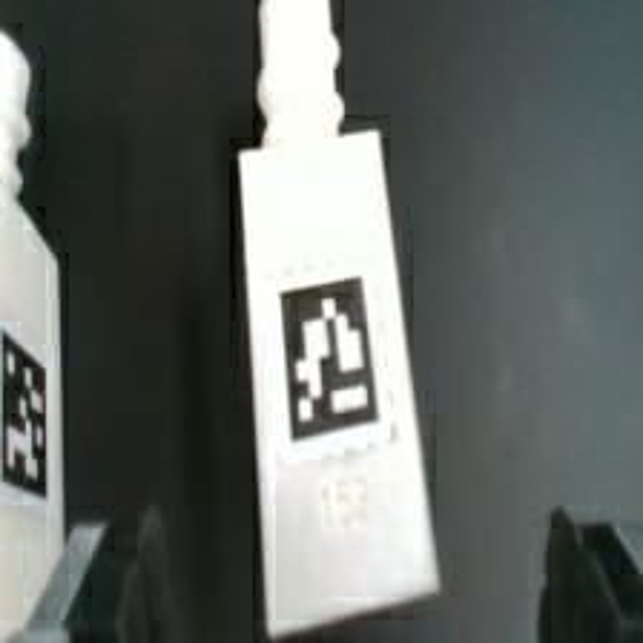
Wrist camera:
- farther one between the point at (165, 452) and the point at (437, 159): point at (437, 159)
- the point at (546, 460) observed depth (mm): 136
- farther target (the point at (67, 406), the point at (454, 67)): point at (454, 67)
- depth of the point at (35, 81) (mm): 150
